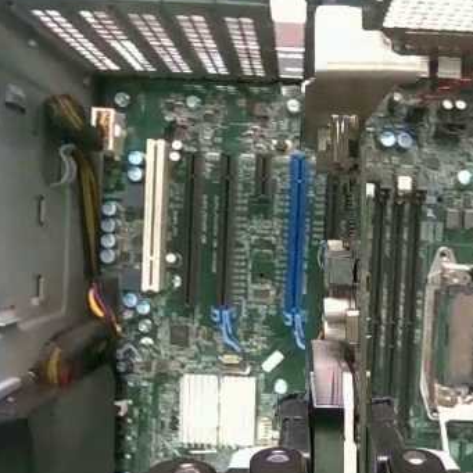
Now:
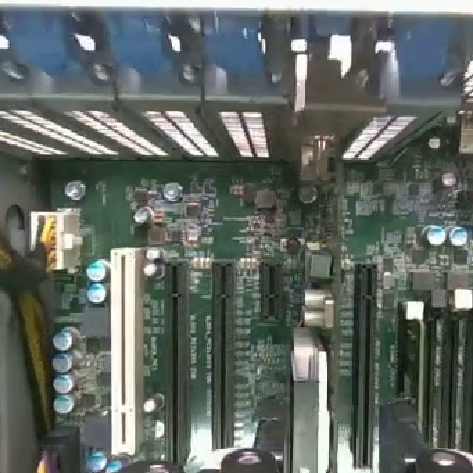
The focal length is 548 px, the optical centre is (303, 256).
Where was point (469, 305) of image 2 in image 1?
[408, 187]
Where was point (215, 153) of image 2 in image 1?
[226, 71]
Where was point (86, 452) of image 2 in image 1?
[122, 293]
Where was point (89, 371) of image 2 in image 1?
[126, 235]
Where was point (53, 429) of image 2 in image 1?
[99, 274]
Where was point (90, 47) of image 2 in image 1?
out of view
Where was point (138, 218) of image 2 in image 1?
[167, 117]
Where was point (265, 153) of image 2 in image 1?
[262, 73]
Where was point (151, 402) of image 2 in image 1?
[172, 256]
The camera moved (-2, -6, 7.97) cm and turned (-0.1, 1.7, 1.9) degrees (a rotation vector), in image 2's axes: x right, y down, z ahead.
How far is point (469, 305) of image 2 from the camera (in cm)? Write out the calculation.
Same point in image 1: (408, 187)
Lens distortion: small
With the camera's turn undone = (408, 187) rotated by (0.1, -1.7, -1.9) degrees = (389, 183)
Parallax in y = 183 − 305 = -122 px
Pixels from centre = 183 − 256 = -73 px
Depth = (focal length × move down − pixels from centre × move ahead) ÷ parallax = (548 × (-6) − (-73) × 7.97) ÷ (-122) = (-3288 − (-581.81)) ÷ (-122) = -2706.19 ÷ (-122) = 22.2 cm
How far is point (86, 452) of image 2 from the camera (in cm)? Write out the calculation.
Same point in image 1: (122, 293)
Lens distortion: small
With the camera's turn undone = (122, 293) rotated by (0.1, -1.7, -1.9) degrees = (105, 299)
Parallax in y = 299 − 452 = -153 px
Pixels from centre = 299 − 256 = 43 px
Depth = (focal length × move down − pixels from centre × move ahead) ÷ parallax = (548 × (-6) − 43 × 7.97) ÷ (-153) = (-3288 − 342.71) ÷ (-153) = -3630.71 ÷ (-153) = 23.7 cm
